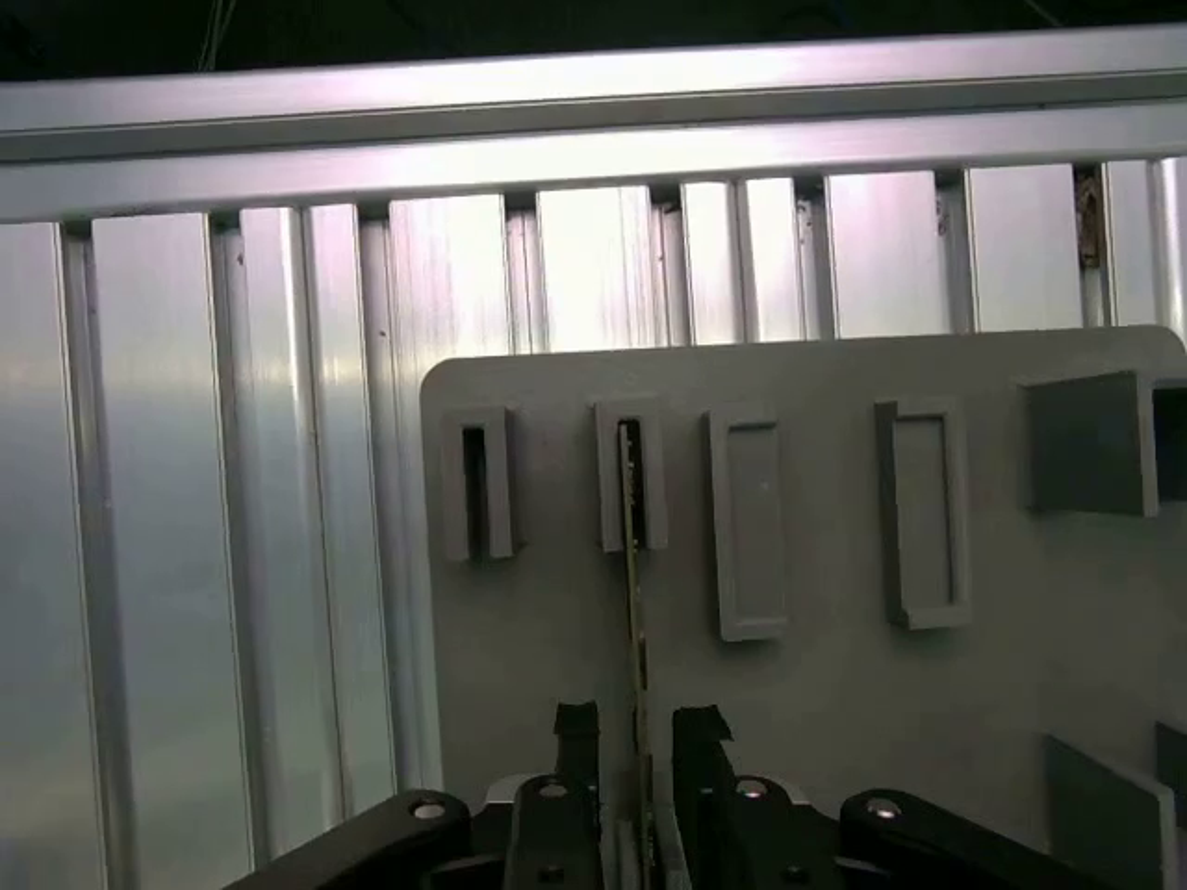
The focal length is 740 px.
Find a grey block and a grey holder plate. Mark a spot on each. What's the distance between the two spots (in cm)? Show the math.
Grey block: pixel (920, 431), depth: about 18.6 cm
Grey holder plate: pixel (1052, 612), depth: about 19.6 cm
Offset across the image: about 6.3 cm
Depth offset = 19.6 - 18.6 = 1.0 cm
Straight-line distance = sqrt(offset across the image^2 + depth offset^2) = sqrt(6.3^2 + 1.0^2) = 6.4 cm
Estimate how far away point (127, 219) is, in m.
0.197
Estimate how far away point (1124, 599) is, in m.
0.197
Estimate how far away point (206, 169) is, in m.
0.197
